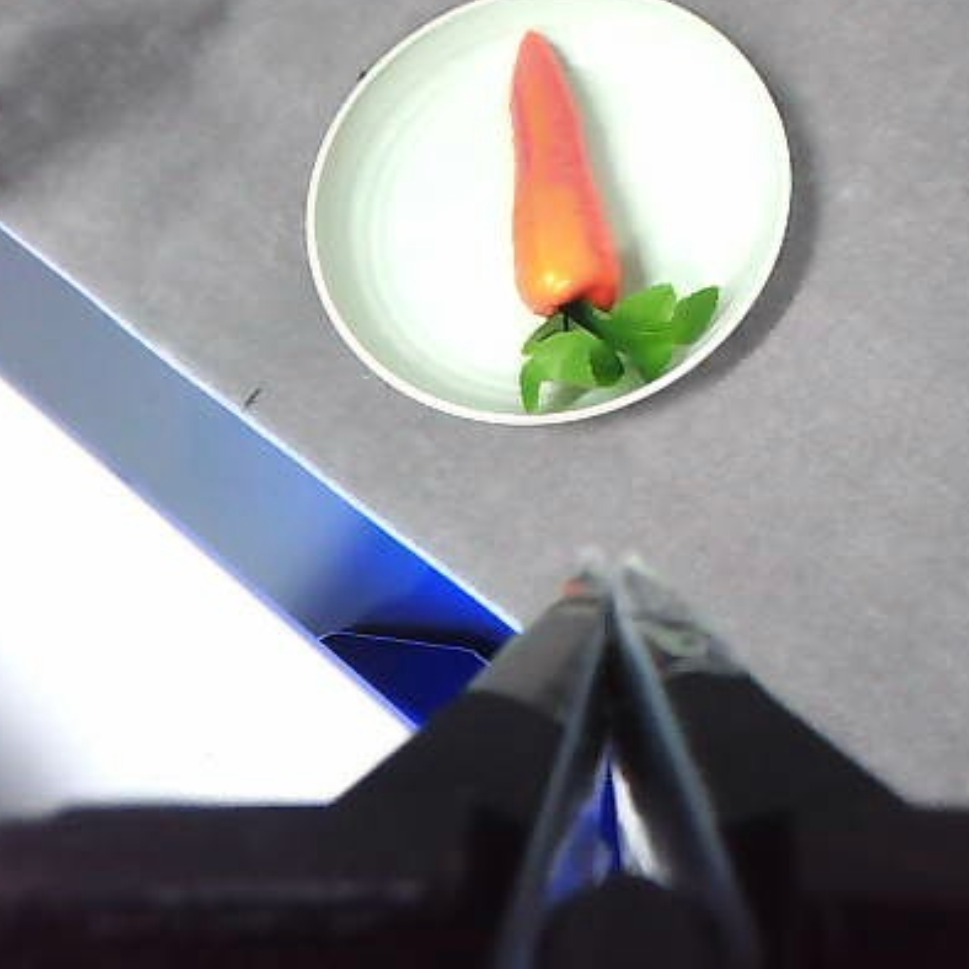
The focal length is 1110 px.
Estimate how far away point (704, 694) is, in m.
0.096
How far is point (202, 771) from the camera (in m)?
0.408
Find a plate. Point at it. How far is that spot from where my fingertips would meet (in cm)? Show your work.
Where the fingertips would meet: pixel (611, 589), depth ≈ 13.4 cm
Plate: pixel (414, 170), depth ≈ 48.6 cm
Forward = object depth − fingertip depth = 48.6 − 13.4 = 35.2 cm
Right of the fingertips ≈ -8.7 cm
Down from the fingertips ≈ -11.6 cm
Total distance = √(forward² + right² + down²) = √(35.2² + (-8.7)² + (-11.6)²) = 38.1 cm
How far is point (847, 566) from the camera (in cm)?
40.7
